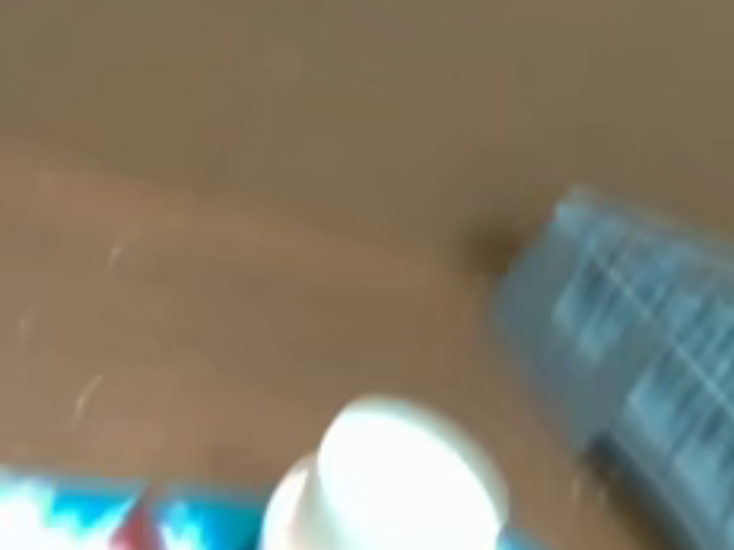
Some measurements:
the spot at pixel <618, 398> distance from lens:
69.1 cm
the spot at pixel <281, 71> distance from lens:
69.2 cm
the spot at pixel <233, 513> distance from lens:
47.0 cm
the spot at pixel <74, 4> distance from lens:
61.2 cm
the spot at pixel <672, 58> distance from lens:
80.5 cm
